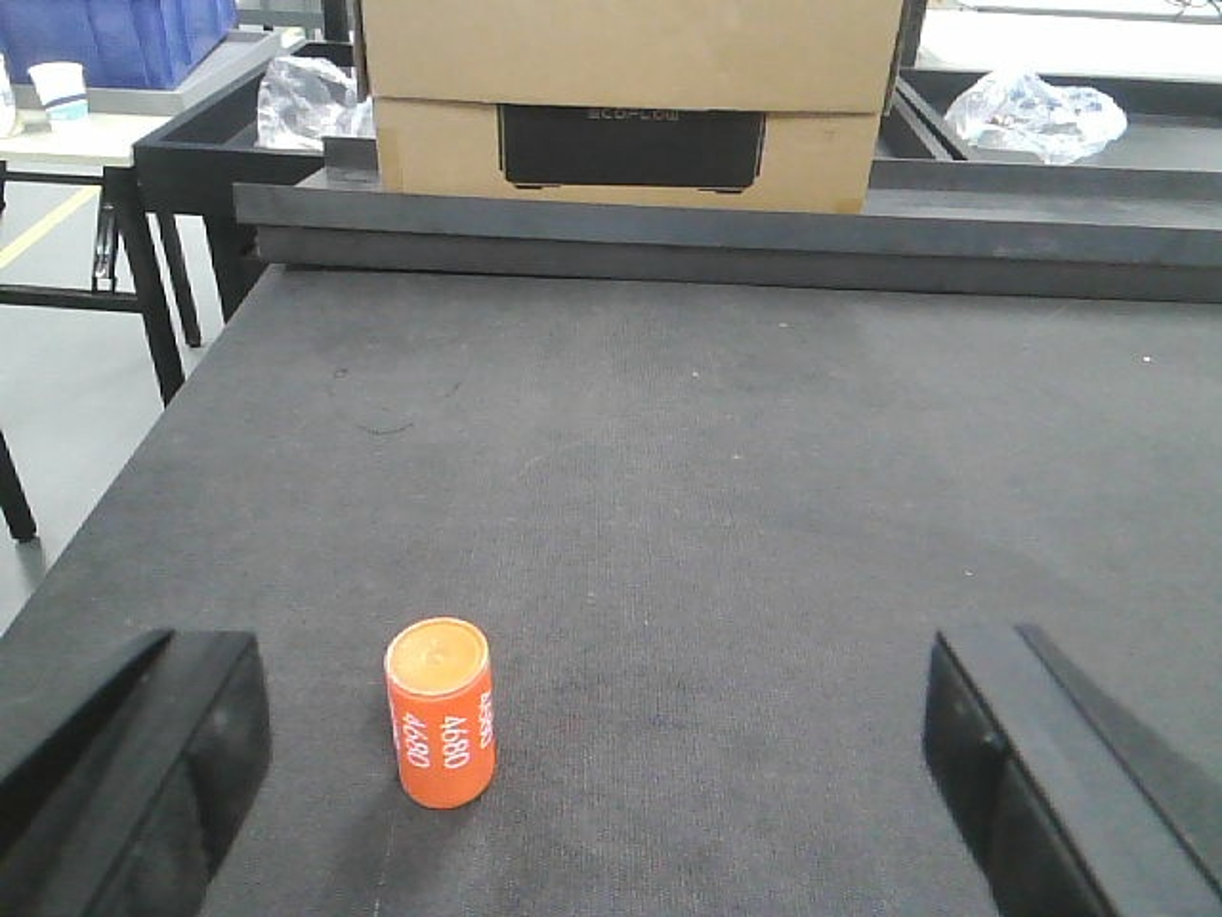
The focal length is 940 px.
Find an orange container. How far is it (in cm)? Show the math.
Location: (440, 667)
Edges: (433, 620), (451, 806)
Size in the image = √((451 - 433)² + (806 - 620)²) = 187 px
Real size ≈ 8.6 cm
Distance = focal length · real size / size in the image = 940 · 8.6 / 187 = 43.2 cm
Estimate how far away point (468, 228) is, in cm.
88.5
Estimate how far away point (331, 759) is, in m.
0.461
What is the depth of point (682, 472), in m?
0.665
